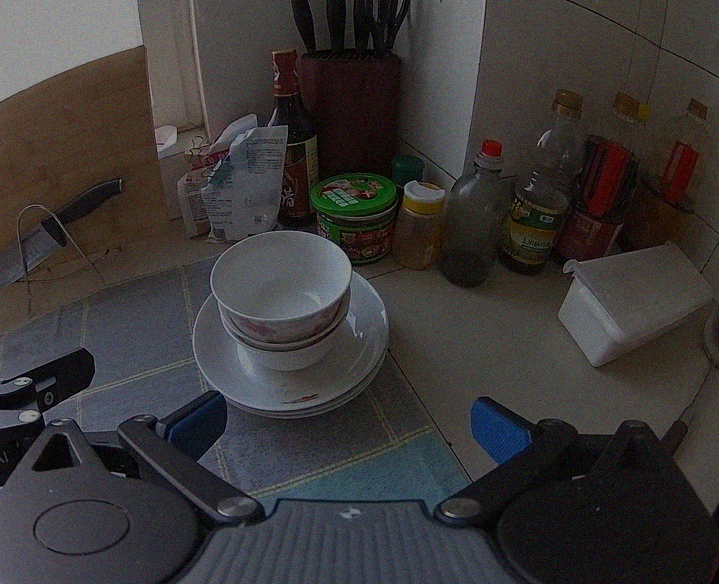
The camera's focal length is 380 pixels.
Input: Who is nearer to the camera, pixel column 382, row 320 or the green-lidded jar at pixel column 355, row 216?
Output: pixel column 382, row 320
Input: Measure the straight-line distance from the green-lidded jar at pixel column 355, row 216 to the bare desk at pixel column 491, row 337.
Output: 19.7 centimeters
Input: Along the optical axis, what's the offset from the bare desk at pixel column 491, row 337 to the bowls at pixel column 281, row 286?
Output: -5.3 centimeters
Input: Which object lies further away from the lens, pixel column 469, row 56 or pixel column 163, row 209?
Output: pixel column 163, row 209
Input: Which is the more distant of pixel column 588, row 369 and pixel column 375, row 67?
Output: pixel column 375, row 67
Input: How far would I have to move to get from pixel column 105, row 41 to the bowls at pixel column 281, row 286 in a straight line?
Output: 57.7 centimeters
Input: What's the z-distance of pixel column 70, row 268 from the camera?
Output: 45.8 centimeters
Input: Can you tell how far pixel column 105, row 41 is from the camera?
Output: 43.7 centimeters
